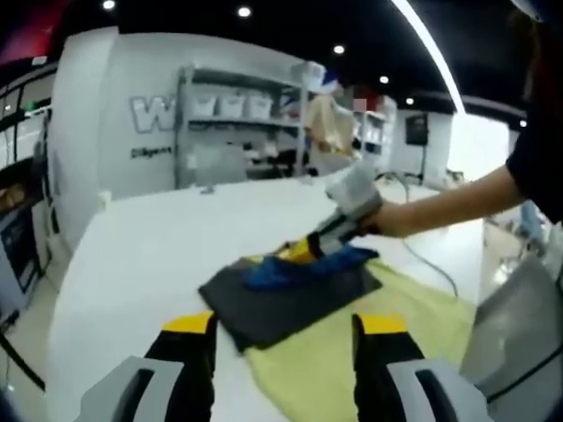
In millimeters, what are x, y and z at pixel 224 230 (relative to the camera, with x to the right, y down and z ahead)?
(-171, 58, 616)

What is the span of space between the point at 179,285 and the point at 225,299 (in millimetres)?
98

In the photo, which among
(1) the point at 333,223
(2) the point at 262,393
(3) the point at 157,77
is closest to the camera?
(2) the point at 262,393

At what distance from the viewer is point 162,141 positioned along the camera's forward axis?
2.229 meters

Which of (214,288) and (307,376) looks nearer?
(307,376)

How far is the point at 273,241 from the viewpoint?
23.08 inches

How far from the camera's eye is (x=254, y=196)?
1140mm

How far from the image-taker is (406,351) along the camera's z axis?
0.058 m

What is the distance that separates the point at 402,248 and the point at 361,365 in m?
0.723

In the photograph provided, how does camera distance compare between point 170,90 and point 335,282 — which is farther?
point 170,90

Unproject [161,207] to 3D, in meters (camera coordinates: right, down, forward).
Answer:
(-0.478, -0.021, 0.751)

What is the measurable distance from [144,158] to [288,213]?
2.213 m

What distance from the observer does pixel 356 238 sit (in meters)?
0.701

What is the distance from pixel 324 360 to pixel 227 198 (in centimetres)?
91.4

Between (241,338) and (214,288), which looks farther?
(214,288)

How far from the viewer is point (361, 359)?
6.5 centimetres

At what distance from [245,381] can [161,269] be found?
11.16 inches

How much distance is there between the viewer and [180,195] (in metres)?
0.973

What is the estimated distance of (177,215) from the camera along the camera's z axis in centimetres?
68.4

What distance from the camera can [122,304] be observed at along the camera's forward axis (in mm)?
245

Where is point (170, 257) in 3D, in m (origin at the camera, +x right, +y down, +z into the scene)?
(-0.247, 0.101, 0.418)

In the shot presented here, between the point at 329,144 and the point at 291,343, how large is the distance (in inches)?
67.18

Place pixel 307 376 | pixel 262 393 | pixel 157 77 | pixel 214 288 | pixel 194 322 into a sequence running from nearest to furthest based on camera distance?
pixel 194 322, pixel 262 393, pixel 307 376, pixel 214 288, pixel 157 77
